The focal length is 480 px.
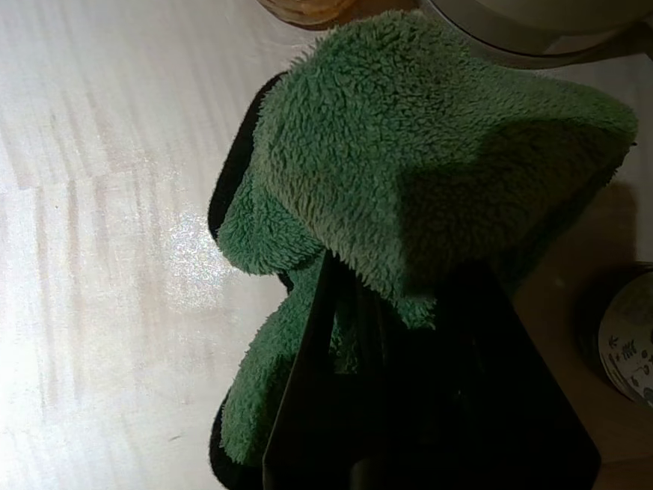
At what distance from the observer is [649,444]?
0.245 metres

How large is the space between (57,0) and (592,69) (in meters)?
0.292

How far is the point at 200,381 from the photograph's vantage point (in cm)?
27.1

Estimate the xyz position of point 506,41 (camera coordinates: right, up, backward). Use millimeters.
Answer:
(85, 96, -219)

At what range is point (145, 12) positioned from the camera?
269 mm

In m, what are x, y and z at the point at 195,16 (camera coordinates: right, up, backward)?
(-0.071, 0.125, -0.267)

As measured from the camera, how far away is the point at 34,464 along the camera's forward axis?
0.281m

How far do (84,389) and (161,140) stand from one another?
0.474ft

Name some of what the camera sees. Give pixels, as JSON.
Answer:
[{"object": "cloth", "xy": [408, 160]}]

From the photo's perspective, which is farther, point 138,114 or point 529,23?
point 138,114

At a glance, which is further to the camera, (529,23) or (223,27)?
(223,27)

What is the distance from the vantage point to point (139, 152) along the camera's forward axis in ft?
0.891

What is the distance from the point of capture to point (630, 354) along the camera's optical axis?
0.179m

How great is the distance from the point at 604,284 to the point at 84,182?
27.7 cm

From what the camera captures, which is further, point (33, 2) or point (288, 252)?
point (33, 2)

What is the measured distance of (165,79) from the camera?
269 mm

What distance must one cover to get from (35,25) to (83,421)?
22.0 cm

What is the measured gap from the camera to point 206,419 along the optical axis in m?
0.271
